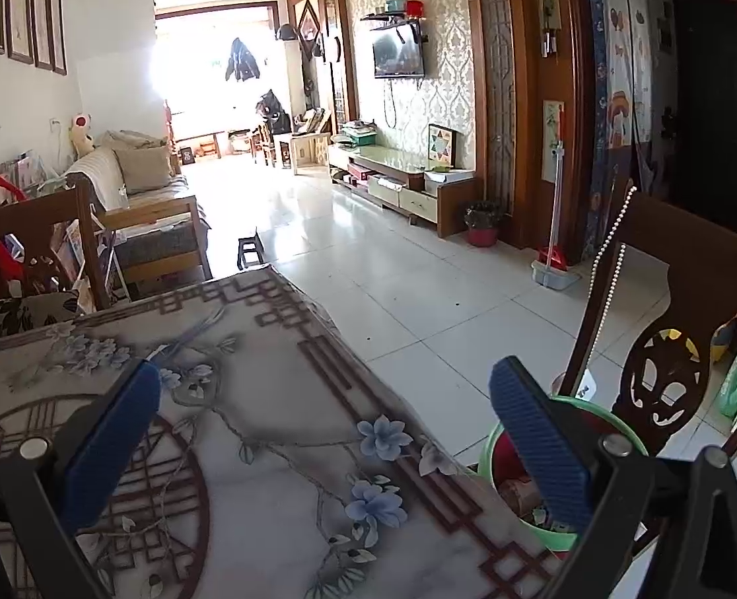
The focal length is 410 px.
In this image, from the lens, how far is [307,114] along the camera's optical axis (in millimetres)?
4640

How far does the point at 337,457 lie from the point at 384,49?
3.492 metres

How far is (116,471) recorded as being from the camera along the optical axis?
0.253 feet

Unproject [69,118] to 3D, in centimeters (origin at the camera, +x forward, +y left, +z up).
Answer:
(224.1, 227.2, 131.9)

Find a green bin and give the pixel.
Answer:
[501,442]

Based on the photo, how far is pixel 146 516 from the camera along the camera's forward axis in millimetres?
325

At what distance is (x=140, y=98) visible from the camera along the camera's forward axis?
290.5 centimetres

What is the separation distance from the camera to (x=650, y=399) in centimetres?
53.1

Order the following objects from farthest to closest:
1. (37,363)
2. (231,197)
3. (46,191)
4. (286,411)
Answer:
(231,197) → (46,191) → (37,363) → (286,411)

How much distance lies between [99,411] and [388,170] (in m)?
3.253

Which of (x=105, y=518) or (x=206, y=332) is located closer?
(x=105, y=518)

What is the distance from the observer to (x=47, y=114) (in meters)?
1.739

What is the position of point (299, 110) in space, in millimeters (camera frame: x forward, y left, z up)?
(4814, 870, 2440)

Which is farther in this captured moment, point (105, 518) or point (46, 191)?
point (46, 191)

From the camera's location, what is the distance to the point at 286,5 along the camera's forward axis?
173.51 inches

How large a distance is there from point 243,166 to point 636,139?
4570 mm

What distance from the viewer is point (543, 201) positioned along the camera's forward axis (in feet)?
7.519

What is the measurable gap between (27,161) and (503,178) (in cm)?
268.6
